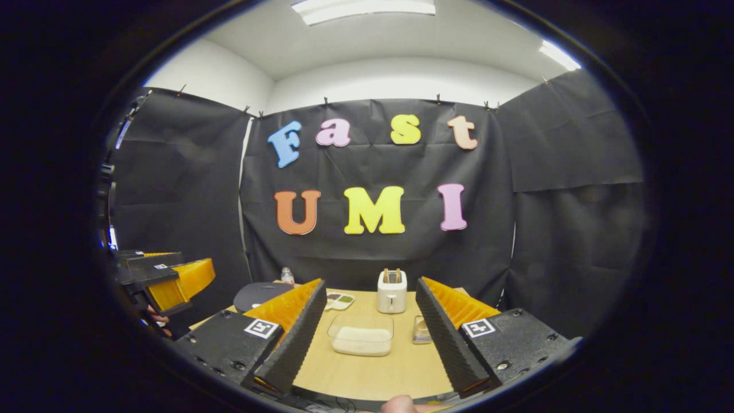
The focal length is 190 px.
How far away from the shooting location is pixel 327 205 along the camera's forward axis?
1122 millimetres

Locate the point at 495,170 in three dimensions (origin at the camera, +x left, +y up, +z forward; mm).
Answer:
(-877, 310, 1032)

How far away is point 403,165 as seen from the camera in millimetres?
1118

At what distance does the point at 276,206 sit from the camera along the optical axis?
1136mm

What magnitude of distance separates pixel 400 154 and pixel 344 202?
1.624ft

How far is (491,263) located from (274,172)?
5.318ft

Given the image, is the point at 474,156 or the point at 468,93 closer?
the point at 474,156

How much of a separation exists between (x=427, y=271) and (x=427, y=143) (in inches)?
36.78

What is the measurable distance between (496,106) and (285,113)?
69.92 inches

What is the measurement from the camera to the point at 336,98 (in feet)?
3.987

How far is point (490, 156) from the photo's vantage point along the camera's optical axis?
1.047 metres

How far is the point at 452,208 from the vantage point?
105.2 centimetres

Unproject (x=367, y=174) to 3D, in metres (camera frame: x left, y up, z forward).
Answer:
(0.011, 0.254, 1.132)

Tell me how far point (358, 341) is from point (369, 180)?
96.9 cm

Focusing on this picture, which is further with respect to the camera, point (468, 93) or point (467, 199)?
point (468, 93)

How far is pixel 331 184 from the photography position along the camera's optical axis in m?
1.133

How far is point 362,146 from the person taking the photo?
1.140m

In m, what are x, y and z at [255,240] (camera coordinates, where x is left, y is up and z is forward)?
(0.796, -0.243, 1.104)

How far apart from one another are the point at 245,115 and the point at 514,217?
2135mm

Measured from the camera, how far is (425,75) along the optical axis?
51.98 inches
